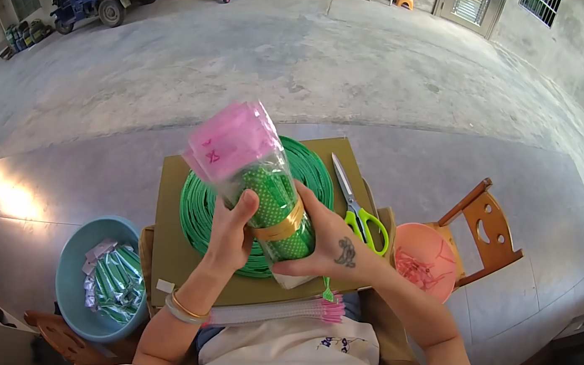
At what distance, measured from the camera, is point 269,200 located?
9.54 inches

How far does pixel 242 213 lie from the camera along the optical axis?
234 millimetres

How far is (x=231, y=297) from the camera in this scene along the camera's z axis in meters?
0.391

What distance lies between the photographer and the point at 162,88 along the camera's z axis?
60.45 inches

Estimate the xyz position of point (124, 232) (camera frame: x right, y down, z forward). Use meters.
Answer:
(-0.505, 0.148, 0.646)

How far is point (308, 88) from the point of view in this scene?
1.552m

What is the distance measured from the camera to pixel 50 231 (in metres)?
0.900

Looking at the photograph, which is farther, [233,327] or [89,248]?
[89,248]

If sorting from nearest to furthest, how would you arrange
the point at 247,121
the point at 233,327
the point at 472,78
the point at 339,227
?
the point at 247,121, the point at 339,227, the point at 233,327, the point at 472,78

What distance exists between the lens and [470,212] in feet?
2.006

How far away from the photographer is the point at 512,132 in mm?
1532

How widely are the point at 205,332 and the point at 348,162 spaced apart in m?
0.461

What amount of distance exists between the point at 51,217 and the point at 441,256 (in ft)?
5.805

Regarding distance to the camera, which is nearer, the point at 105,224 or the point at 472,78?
the point at 105,224

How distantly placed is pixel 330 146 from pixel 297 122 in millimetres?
796

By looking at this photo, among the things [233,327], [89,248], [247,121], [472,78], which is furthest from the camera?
[472,78]

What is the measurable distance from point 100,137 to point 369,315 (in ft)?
5.445

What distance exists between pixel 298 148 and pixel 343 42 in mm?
1861

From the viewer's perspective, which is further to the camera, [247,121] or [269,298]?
[269,298]

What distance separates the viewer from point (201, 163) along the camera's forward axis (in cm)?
21.8

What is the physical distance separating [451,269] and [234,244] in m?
0.630

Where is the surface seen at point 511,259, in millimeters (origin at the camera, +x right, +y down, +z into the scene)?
(568, 186, 453)

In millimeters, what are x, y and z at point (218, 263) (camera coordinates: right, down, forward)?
(-78, 87, 257)
